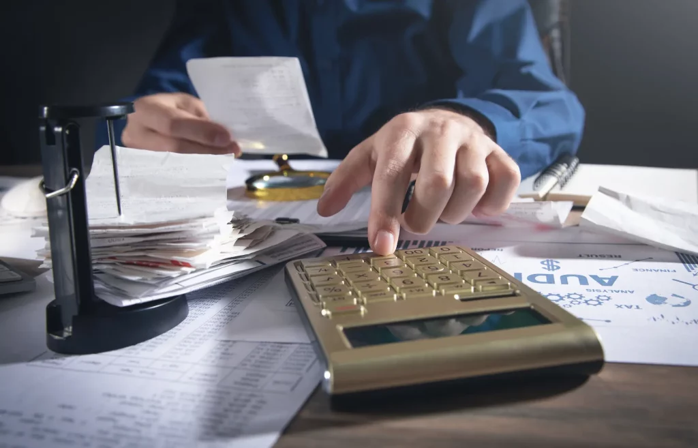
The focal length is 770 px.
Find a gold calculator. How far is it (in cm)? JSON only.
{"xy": [431, 321], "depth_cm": 39.3}
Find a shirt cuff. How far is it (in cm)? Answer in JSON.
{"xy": [491, 118], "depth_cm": 69.1}
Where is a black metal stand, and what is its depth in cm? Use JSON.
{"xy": [75, 249], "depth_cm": 39.8}
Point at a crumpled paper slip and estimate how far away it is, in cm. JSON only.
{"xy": [529, 214], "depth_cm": 58.5}
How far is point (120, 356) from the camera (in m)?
0.404
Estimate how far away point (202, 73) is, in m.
0.685
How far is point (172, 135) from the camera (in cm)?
72.4
